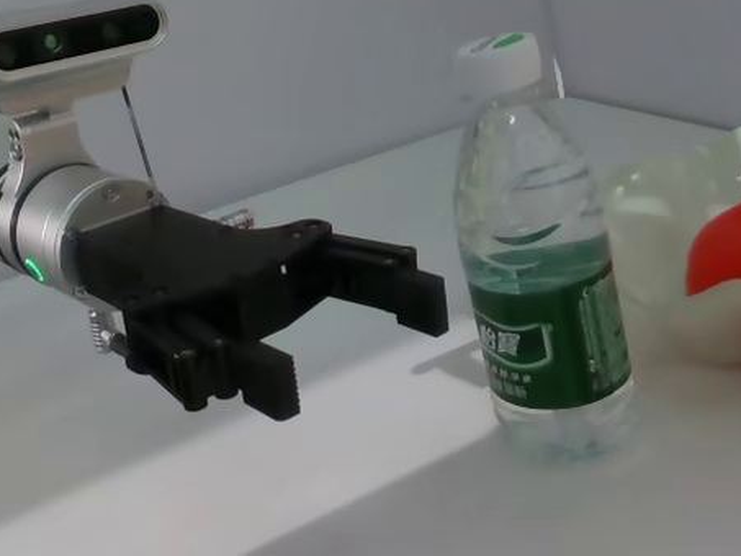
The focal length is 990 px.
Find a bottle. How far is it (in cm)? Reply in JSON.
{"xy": [529, 211], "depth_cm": 39.1}
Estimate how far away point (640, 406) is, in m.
0.45
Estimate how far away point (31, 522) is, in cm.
48.1
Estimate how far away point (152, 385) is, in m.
0.59
